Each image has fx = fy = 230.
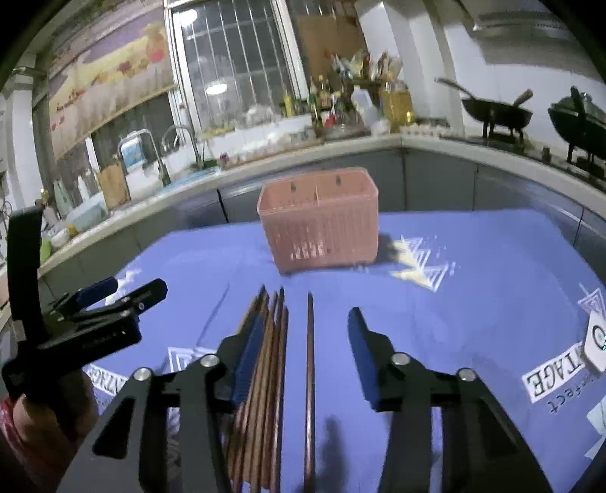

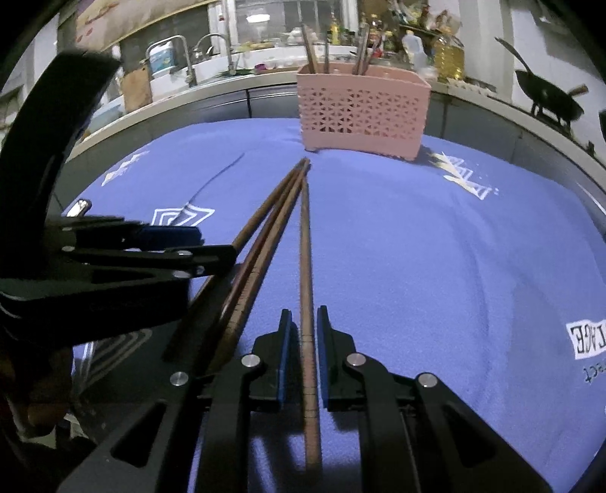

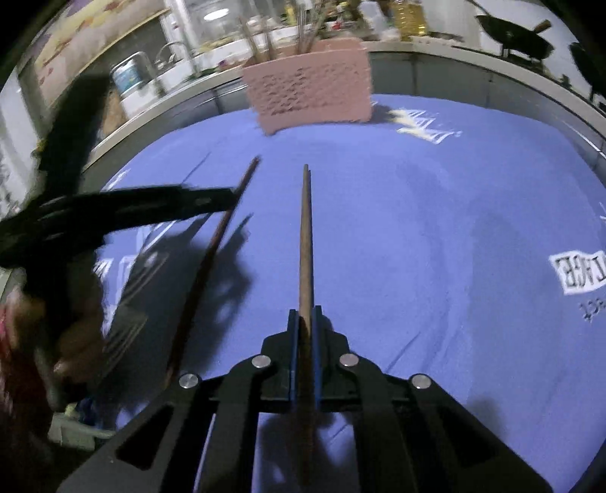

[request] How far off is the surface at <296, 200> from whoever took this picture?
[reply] 19 centimeters
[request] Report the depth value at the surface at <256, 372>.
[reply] 7 centimeters
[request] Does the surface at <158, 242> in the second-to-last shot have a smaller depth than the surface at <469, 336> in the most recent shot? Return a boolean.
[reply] false
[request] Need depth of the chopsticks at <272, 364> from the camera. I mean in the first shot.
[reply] 23 centimeters
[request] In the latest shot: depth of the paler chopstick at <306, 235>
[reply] 16 centimeters
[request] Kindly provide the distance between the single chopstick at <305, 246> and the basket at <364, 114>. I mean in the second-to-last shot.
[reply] 19 centimeters
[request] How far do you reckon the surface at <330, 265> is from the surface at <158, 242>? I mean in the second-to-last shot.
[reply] 12 centimeters
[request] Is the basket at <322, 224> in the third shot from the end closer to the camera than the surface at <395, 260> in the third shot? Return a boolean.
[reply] false
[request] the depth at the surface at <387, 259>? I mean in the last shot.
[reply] 14 centimeters
